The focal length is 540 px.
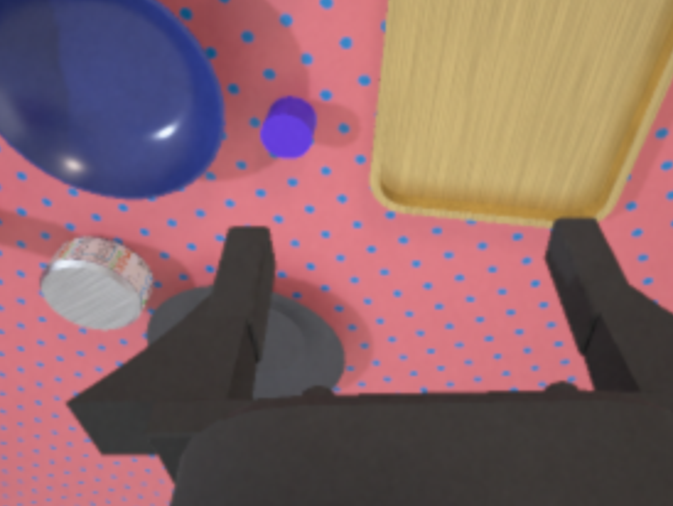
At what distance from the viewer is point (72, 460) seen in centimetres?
75.6

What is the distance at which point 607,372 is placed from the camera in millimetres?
100

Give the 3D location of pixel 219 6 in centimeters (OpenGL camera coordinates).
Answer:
(-7.2, 15.3, -31.8)

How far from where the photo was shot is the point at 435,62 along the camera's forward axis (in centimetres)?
32.7

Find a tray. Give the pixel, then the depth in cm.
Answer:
(529,60), 31.9 cm

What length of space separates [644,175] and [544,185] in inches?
2.74

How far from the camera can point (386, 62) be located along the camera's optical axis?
0.317m

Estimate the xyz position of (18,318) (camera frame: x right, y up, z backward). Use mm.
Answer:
(-309, -57, -559)

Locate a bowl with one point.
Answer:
(92, 82)

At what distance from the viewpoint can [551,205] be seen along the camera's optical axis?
0.396 m

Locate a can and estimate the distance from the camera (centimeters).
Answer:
(97,283), 45.7 centimeters

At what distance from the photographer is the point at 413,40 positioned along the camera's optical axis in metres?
0.318

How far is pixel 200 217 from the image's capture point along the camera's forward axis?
1.453 ft

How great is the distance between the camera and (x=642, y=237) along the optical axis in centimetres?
41.2
